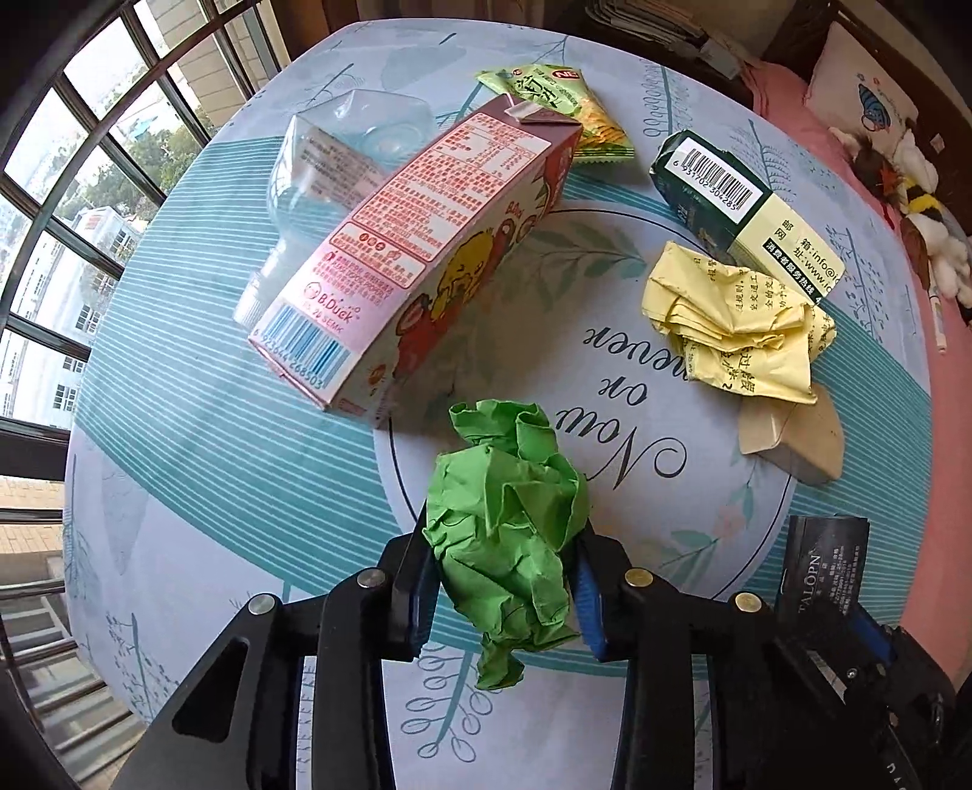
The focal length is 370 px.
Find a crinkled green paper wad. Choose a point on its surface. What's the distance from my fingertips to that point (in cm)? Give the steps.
Where the fingertips would meet: pixel (500, 513), depth ≈ 13.1 cm
Crinkled green paper wad: pixel (511, 535), depth ≈ 8.7 cm
Forward = object depth − fingertip depth = 8.7 − 13.1 = -4.4 cm
Right of the fingertips ≈ 0.3 cm
Down from the fingertips ≈ -0.6 cm
Straight-line distance = √(forward² + right² + down²) = √((-4.4)² + 0.3² + (-0.6)²) = 4.5 cm
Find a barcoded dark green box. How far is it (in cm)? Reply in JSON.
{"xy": [742, 207], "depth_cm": 10.7}
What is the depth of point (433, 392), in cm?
13.6
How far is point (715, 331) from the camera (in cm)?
11.0
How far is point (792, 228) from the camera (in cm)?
9.7
